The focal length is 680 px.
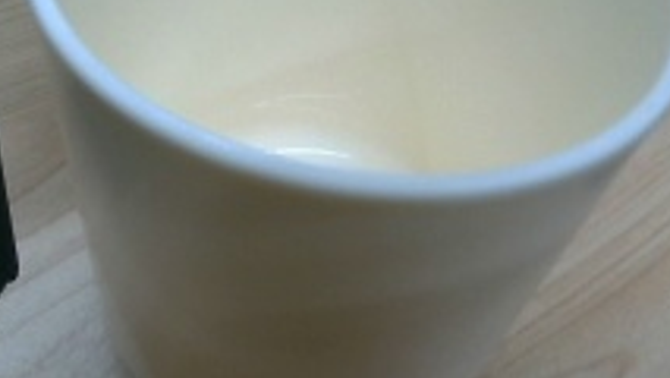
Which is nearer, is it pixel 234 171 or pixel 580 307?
pixel 234 171

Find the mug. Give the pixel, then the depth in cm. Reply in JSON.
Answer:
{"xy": [341, 124], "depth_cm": 15.8}

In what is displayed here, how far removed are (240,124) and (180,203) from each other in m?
0.085

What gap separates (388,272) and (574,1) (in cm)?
6.0

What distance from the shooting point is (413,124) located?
14.9cm

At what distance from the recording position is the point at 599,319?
0.159 m

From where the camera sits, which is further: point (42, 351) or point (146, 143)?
point (42, 351)

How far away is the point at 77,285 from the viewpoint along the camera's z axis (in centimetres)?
14.6

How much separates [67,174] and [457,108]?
93mm

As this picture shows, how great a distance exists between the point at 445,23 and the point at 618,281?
3.08 inches

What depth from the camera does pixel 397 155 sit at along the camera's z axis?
0.156 meters

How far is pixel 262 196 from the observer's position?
2.46 inches

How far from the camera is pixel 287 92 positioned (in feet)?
0.497

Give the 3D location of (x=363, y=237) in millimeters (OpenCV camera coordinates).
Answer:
(3, 5, 66)

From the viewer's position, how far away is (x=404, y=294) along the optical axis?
77 mm

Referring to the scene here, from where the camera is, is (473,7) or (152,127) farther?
(473,7)

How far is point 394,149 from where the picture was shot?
15.6cm

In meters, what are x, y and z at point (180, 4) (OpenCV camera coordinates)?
(-0.028, -0.033, 0.120)
